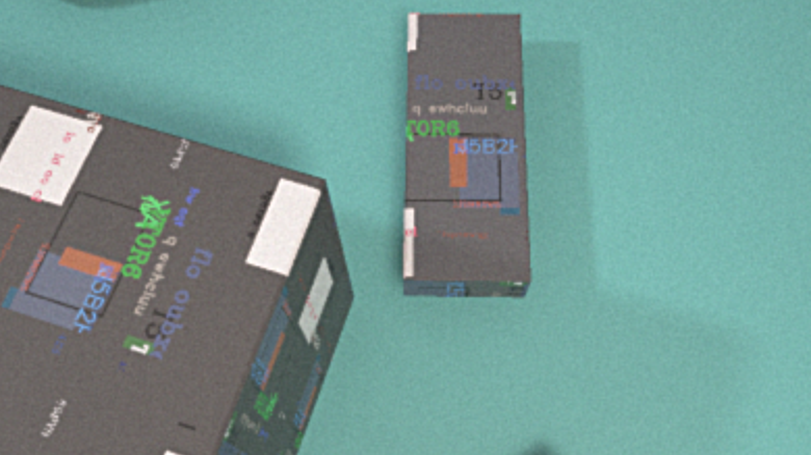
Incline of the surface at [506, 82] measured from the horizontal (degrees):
0
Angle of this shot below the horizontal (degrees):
68
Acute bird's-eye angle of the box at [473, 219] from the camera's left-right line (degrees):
89
